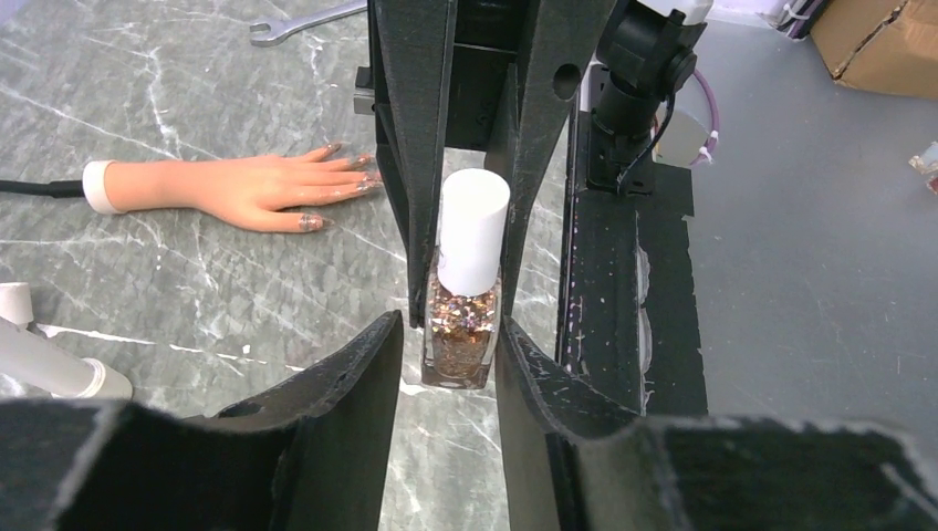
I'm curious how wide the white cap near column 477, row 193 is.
0.6 in
